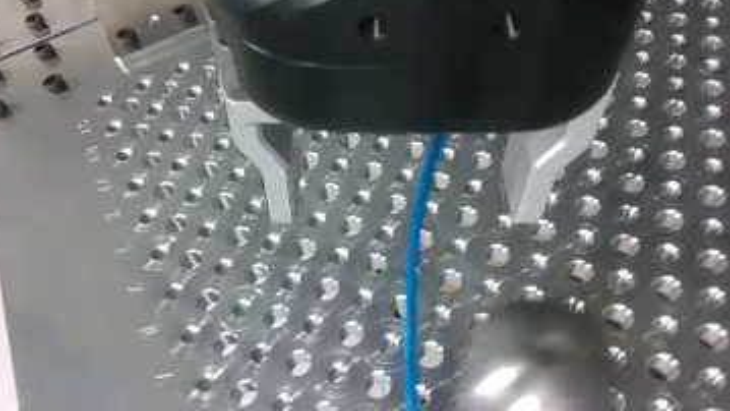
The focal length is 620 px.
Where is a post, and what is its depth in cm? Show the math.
Location: (529, 359)
Endpoints: (468, 356), (602, 356)
Size in the image = 602 − 468 = 134 px
Real size ≈ 4.3 cm
Depth = focal length × real size ÷ size in the image = 620 × 4.3 ÷ 134 = 19.9 cm
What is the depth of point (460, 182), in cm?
24.8
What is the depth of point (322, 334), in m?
0.217
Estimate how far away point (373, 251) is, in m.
0.234
